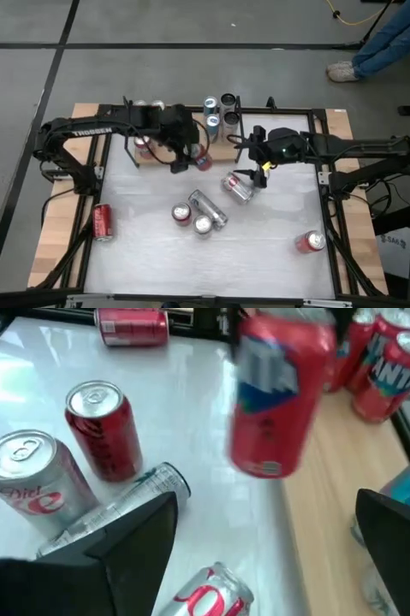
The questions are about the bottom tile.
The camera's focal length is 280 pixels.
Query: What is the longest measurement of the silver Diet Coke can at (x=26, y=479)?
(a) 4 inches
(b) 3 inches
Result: a
